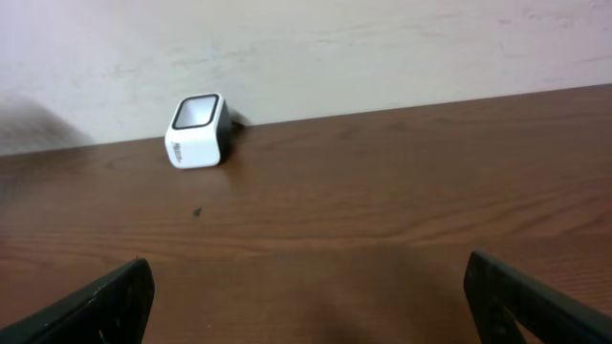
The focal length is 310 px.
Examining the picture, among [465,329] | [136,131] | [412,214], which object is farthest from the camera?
[136,131]

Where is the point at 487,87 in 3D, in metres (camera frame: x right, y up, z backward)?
(0.334, 0.151, -0.560)

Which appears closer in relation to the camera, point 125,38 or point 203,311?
point 203,311

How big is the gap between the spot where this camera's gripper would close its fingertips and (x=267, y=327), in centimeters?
19.2

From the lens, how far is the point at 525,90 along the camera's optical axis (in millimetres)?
557

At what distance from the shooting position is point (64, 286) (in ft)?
1.093

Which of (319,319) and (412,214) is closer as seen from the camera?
(319,319)

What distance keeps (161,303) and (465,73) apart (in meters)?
0.579

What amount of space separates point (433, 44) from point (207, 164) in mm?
433

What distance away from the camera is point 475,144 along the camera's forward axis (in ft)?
1.455

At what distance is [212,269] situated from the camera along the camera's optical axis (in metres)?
0.321

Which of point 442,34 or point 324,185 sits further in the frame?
point 442,34

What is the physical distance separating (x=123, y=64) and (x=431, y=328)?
0.646 metres

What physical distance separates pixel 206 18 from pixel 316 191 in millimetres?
366

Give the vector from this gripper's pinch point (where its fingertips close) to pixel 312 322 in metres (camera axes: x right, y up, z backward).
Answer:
(0.008, -0.091, -0.161)

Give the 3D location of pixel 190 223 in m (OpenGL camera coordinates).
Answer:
(-0.143, -0.067, -0.393)

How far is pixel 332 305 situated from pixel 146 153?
1.606 feet

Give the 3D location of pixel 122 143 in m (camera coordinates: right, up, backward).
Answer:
(-0.387, 0.058, -0.662)

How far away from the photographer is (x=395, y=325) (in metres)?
0.242

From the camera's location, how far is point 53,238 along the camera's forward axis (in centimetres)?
41.1

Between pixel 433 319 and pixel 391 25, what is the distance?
45.6 cm

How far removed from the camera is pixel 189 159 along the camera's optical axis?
19.84 inches

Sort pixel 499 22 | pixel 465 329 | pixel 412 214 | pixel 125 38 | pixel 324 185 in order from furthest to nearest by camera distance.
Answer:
1. pixel 125 38
2. pixel 499 22
3. pixel 324 185
4. pixel 412 214
5. pixel 465 329

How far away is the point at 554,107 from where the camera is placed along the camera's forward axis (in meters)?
0.500

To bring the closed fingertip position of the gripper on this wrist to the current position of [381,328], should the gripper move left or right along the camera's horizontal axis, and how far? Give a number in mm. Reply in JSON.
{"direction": "right", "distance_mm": 61}

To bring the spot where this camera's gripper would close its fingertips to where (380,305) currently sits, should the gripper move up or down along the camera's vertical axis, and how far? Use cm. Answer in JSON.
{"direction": "down", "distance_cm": 7.8}

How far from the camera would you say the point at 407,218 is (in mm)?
340
